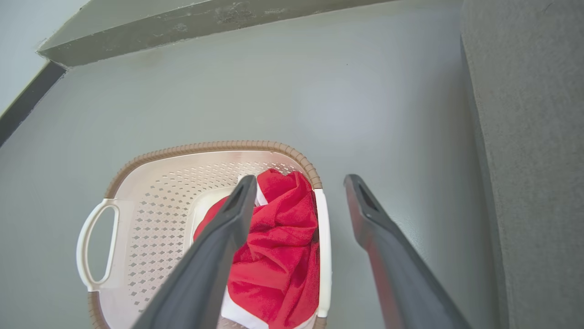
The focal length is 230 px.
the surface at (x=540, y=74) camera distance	14.4 centimeters
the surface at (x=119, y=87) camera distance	55.0 centimeters
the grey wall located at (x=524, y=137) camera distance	16.1 centimeters
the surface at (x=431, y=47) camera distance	37.1 centimeters
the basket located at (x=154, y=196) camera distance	33.6 centimeters
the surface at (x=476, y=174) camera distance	30.0 centimeters
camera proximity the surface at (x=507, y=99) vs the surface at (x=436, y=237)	The surface at (x=507, y=99)
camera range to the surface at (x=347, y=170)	34.7 centimeters
